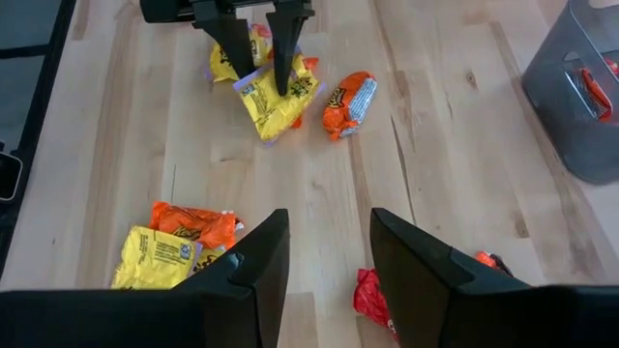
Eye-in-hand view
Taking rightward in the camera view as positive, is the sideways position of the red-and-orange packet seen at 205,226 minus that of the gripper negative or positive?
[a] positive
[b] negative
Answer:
b
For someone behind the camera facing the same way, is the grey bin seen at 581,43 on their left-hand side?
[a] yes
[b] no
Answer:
b
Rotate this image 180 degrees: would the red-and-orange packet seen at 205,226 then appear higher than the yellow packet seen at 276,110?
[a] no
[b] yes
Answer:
b
